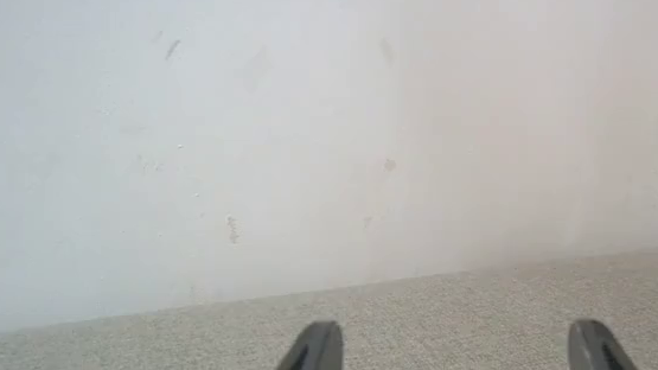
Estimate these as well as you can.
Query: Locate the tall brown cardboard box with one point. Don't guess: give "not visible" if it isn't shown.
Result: not visible
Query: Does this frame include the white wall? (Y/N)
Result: Y.
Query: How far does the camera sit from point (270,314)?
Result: About 33.6 cm.
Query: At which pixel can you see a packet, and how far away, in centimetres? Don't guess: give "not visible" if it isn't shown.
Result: not visible
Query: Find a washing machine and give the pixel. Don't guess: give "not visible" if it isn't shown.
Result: not visible
